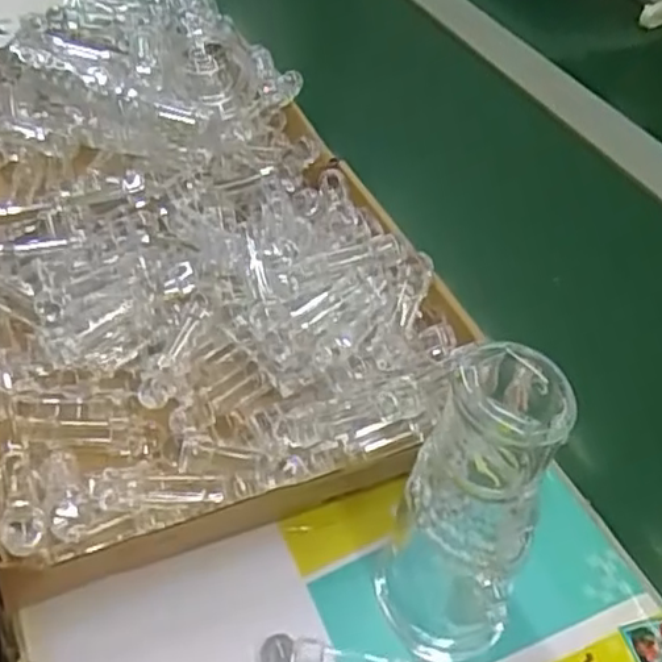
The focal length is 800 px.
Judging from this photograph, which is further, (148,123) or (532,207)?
(532,207)

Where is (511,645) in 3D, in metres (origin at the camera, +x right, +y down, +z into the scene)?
(0.097, 0.169, 0.447)

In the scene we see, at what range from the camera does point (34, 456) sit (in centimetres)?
47.7

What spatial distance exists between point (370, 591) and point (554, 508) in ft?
0.409

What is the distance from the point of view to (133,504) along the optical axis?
454mm

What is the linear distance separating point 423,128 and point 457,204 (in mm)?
150

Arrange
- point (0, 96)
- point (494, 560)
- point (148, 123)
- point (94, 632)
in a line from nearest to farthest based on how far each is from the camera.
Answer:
1. point (494, 560)
2. point (94, 632)
3. point (148, 123)
4. point (0, 96)

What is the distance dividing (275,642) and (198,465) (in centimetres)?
10.6

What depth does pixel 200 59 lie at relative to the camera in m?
0.742

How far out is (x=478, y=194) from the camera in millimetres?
1239

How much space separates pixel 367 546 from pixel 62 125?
418 mm

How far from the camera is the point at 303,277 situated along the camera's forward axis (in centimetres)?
51.9

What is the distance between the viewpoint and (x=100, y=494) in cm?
44.7

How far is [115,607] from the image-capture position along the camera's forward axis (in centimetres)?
44.2

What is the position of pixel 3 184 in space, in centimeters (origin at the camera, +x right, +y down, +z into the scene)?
(-28.9, -12.9, 70.1)

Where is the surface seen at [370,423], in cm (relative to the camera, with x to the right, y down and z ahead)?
(2.3, 5.3, 47.3)

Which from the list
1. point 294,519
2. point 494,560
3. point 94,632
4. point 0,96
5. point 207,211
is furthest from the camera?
point 0,96

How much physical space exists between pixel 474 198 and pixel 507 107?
0.621ft

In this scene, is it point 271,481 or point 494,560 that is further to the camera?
point 271,481

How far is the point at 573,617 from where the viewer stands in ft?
1.507

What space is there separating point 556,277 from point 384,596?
90.3 centimetres

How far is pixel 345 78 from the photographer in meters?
1.150

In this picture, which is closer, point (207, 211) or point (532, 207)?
point (207, 211)
